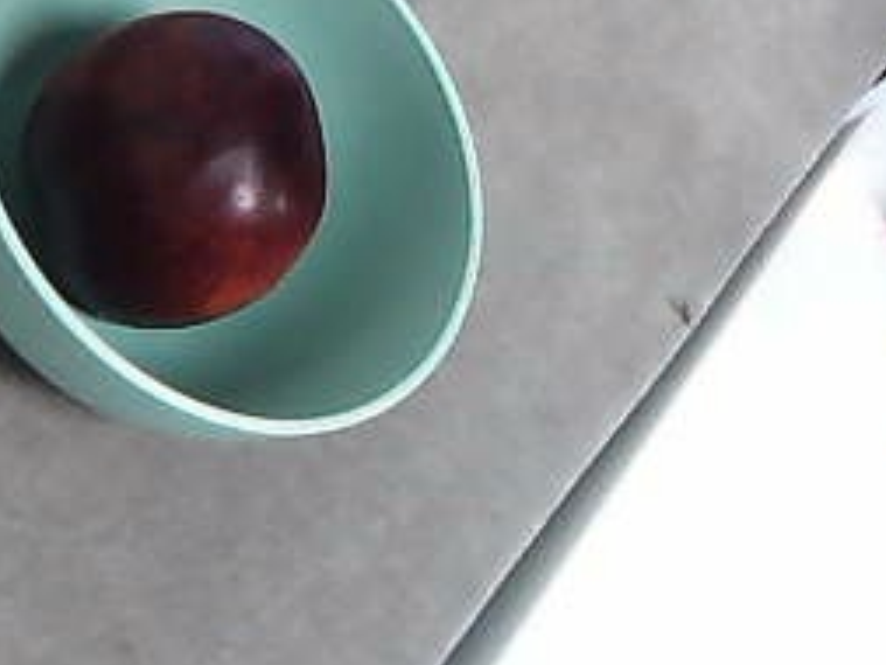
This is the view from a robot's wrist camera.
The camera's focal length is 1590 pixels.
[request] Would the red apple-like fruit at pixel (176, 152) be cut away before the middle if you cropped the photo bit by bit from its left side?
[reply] yes
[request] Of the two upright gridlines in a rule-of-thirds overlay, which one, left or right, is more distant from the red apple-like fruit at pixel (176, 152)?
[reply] right
